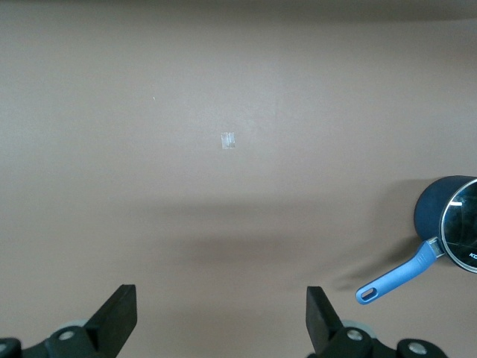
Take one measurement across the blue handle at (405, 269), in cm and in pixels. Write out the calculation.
True span ≈ 15.8 cm
Edges: (359, 303), (433, 250)
Span in the image = sqrt((433 - 359)^2 + (303 - 250)^2) = 91 px
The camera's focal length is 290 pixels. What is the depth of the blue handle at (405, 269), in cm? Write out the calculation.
Distance from the camera = focal length * true span / span in the image = 290 * 15.8 / 91 = 50.4 cm
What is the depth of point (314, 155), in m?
0.550
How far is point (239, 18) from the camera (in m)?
0.522
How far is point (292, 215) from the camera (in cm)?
56.2
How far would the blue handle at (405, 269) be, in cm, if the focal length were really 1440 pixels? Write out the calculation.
Distance from the camera = focal length * true span / span in the image = 1440 * 15.8 / 91 = 250.0 cm
